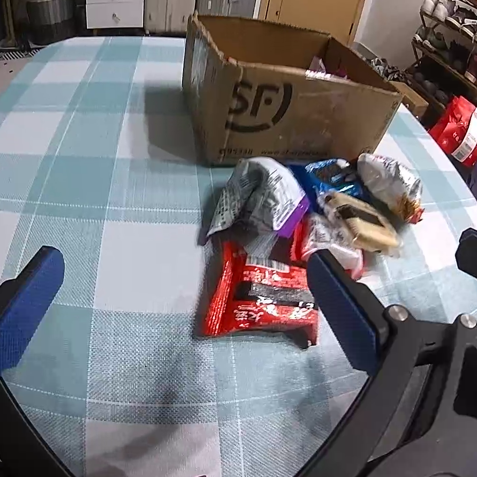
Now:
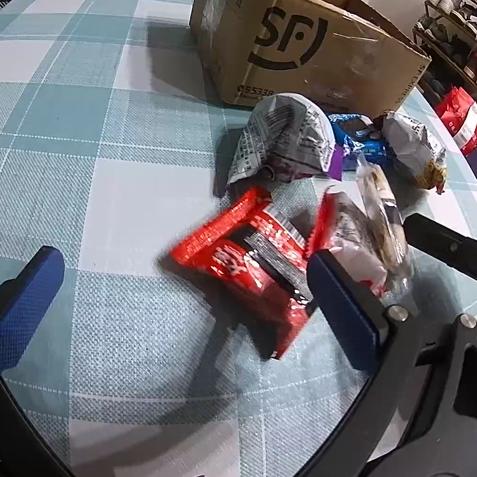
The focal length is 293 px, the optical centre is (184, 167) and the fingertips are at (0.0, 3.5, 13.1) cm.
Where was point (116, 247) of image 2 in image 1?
[122, 291]
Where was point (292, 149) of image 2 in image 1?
[257, 208]
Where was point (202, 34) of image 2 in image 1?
[191, 97]
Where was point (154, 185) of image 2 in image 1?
[151, 241]
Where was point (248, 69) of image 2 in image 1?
[226, 135]
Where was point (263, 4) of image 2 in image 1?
[231, 80]
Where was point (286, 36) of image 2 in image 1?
[255, 103]
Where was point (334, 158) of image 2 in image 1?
[295, 214]
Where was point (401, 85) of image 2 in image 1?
[377, 123]
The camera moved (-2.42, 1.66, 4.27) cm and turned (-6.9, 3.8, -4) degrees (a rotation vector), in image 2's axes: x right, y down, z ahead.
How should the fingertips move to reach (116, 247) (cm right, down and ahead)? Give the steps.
Match in image 1: (122, 291)
Lens distortion: too large to triangulate
Estimated depth ≈ 14.7 cm
Right of the camera ≈ -3.6 cm
Down from the camera ≈ 4.2 cm
Offset = (right, down, depth) - fingertips = (-3.6, 4.2, 14.7) - (0.0, 3.5, 13.1) = (-3.6, 0.7, 1.6) cm
Is that point where the fingertips would close? maybe
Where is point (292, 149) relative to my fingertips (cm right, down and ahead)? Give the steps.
Match in image 1: (257, 208)
Lens distortion: small
With the camera's turn undone = (257, 208) rotated by (6.9, -3.8, 4) degrees = (234, 176)
Disparity in x = 234 - 292 = -58 px
Pixels from centre = 234 - 184 = 50 px
Depth = (focal length * move right - pixels from centre * move ahead) / disparity = (293 * (-2.42) - 50 * 4.27) / (-58) = (-709.06 - 213.5) / (-58) = -922.56 / (-58) = 15.9 cm
Right of the camera ≈ 6.2 cm
Down from the camera ≈ -1.0 cm
Offset = (right, down, depth) - fingertips = (6.2, -1.0, 15.9) - (0.0, 3.5, 13.1) = (6.2, -4.5, 2.8) cm
Is that point where the fingertips would close? no
